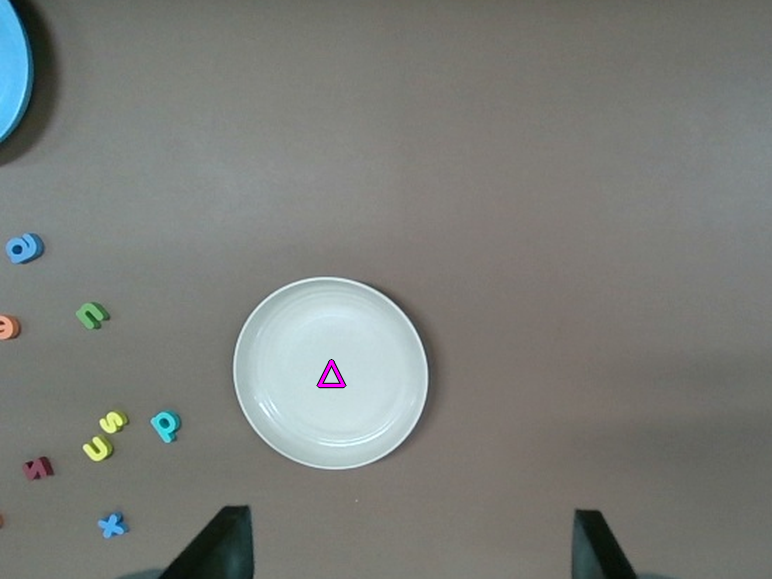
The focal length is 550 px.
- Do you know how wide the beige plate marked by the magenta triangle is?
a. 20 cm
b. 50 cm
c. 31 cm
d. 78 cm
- a
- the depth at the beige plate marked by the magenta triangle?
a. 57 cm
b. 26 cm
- a
